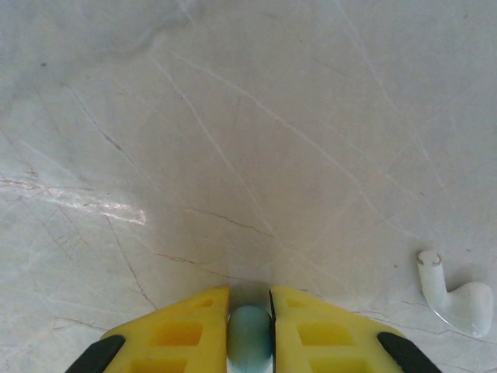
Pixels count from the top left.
What is the full left/right, up/down, forward/back move of the jaws toward the pale blue earbud at (249, 347), in centimetres? Answer in JSON. Use signs: + is right and down and forward. -> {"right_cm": 0.0, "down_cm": 0.0, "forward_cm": -1.5}
Which direction and how far sideways to align the fingertips with the white earbud at (457, 299), in centimetres? Answer in JSON. Positive means right. -> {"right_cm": 6.6}
What's the depth of the white earbud at (457, 299) in this frame, in centimetres? Answer in JSON. -> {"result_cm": 9.5}
